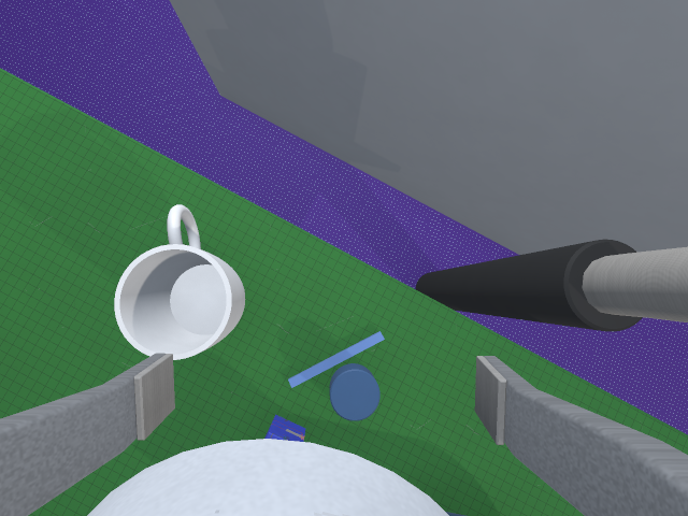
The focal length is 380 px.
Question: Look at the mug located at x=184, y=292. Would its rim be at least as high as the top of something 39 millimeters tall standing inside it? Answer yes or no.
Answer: Yes.

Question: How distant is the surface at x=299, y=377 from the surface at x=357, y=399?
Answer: 60 millimeters.

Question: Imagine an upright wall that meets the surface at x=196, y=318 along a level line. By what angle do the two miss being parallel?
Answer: 90 deg.

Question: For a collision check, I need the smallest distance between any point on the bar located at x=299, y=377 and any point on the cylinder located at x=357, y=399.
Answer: 5 millimeters.

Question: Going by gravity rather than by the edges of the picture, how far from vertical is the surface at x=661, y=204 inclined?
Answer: 0 deg.

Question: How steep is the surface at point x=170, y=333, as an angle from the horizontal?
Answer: 84 deg.

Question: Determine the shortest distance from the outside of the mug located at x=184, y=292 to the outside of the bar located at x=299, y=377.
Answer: 71 millimeters.

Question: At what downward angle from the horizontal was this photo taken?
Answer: 84 deg.

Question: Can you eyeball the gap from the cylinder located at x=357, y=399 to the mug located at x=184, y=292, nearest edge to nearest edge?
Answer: 100 millimeters.

